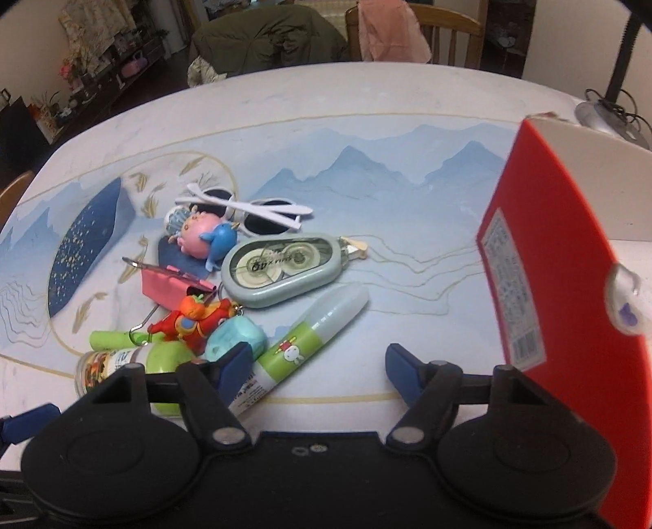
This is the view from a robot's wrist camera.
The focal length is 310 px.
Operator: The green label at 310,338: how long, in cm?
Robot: That's around 3.5cm.
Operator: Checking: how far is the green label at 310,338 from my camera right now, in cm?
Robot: The depth is 16.9cm.
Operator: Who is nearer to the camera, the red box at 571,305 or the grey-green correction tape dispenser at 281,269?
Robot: The red box is nearer.
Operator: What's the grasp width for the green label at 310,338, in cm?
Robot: Something like 1.8cm.
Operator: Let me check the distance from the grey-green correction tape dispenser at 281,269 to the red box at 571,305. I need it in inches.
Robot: 6.6in
